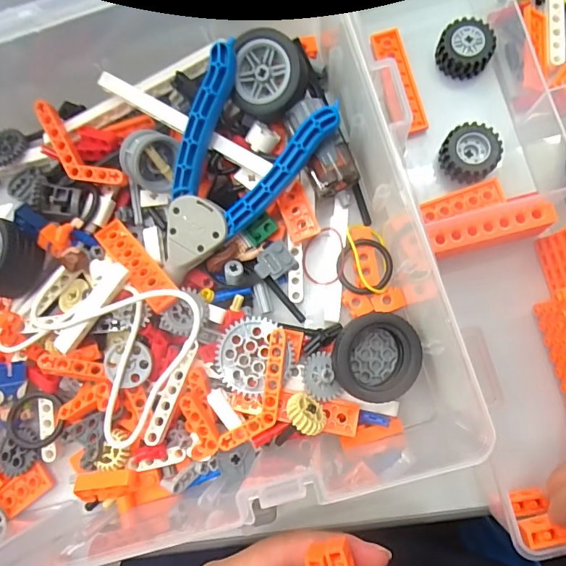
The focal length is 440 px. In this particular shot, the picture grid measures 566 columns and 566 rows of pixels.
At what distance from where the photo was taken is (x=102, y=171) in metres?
0.240

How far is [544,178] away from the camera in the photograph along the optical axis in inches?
9.56

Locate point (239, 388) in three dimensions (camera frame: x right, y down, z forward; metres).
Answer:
(-0.022, 0.053, 0.225)

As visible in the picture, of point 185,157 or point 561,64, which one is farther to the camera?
point 561,64

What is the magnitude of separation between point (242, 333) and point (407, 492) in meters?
0.120

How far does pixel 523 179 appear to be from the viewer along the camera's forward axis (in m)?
0.247

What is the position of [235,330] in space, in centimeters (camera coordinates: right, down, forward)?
(-2.4, 2.4, 22.9)

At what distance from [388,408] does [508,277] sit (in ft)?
0.315

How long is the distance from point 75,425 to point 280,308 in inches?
4.88

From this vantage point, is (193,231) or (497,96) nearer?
(193,231)

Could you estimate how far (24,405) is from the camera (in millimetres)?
240

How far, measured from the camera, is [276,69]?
228mm

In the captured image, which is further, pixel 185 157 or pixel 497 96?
pixel 497 96

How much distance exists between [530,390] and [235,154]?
199 millimetres

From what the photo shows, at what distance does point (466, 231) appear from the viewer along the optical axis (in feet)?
0.723

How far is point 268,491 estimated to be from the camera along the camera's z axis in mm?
168

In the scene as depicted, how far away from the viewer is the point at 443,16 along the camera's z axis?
0.264 m

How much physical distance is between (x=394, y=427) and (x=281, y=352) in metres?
0.070

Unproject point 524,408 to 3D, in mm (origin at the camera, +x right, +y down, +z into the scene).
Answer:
(125, 65, 231)

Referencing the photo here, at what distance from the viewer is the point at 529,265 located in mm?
239

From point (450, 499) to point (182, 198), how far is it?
20.6 centimetres
